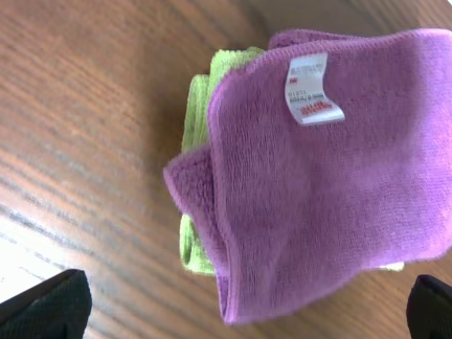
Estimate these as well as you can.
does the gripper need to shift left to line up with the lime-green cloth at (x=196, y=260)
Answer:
Yes.
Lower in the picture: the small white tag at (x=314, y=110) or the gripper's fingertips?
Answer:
The gripper's fingertips.
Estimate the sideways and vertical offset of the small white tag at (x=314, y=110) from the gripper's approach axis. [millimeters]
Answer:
Right 31mm, up 28mm.
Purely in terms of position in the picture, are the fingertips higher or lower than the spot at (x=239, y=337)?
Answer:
Higher.
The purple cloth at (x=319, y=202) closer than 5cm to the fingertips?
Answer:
No.
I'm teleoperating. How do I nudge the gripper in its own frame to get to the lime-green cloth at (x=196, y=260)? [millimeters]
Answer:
Left 24mm, down 41mm, forward 59mm.
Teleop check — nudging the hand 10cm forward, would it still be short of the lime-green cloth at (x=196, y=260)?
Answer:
No.
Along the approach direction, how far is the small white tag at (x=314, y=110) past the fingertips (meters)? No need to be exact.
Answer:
0.08m.
